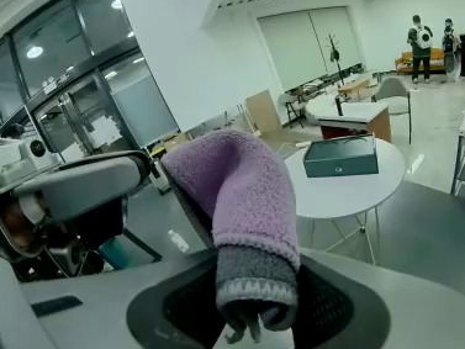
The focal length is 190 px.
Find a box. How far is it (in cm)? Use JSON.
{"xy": [342, 156], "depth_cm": 58.3}
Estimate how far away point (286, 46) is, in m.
4.172
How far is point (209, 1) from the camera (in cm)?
230.9
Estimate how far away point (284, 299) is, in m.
0.060
